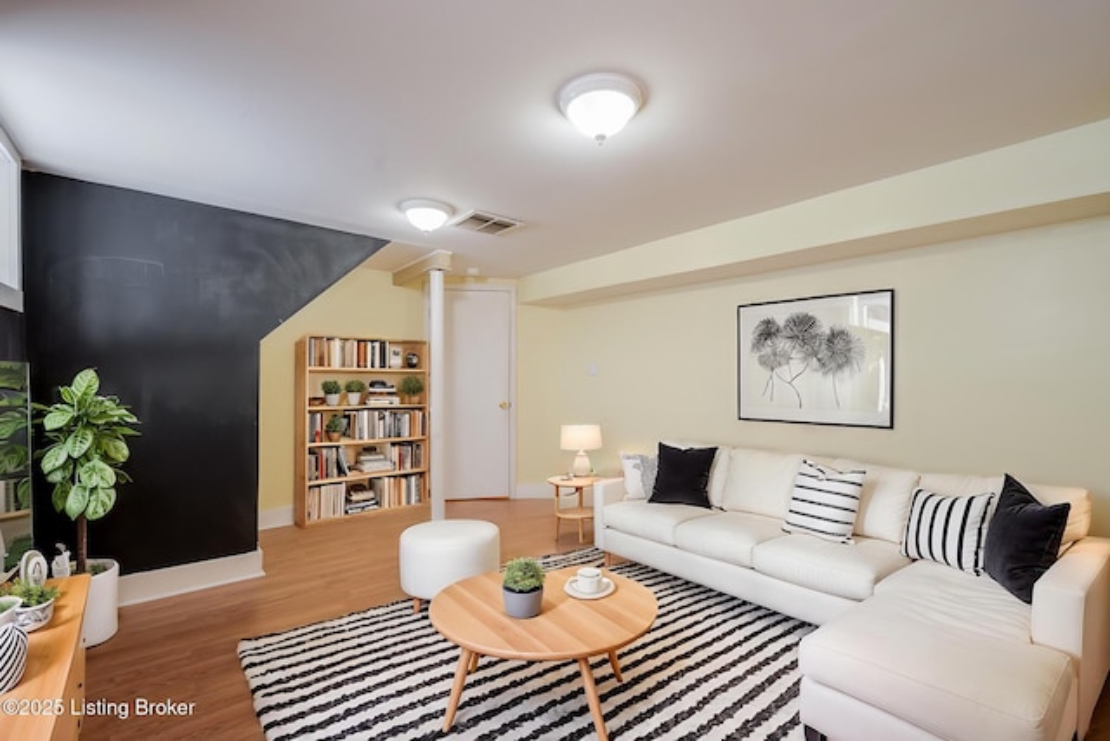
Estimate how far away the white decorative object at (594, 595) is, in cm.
229.5
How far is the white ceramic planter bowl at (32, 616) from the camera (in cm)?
171.9
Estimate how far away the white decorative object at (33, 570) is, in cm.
203.5
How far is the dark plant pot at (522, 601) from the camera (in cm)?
206.2
